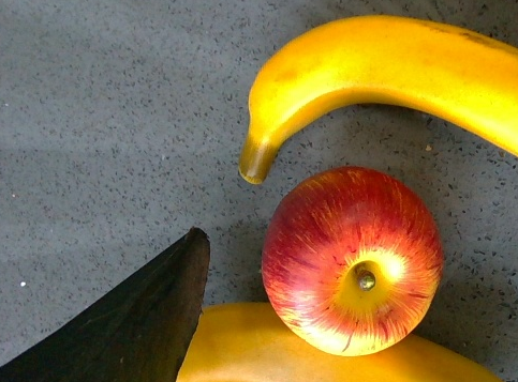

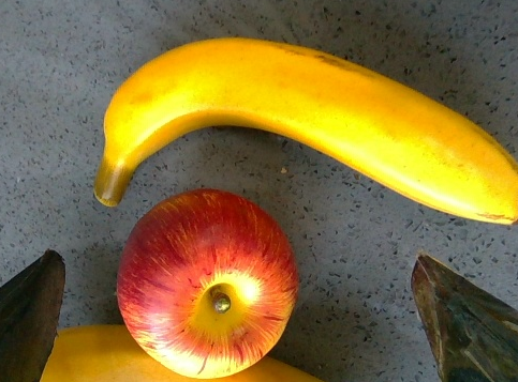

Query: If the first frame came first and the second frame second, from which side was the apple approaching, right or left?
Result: right
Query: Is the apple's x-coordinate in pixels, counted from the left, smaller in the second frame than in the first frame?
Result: yes
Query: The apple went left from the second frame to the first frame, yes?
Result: no
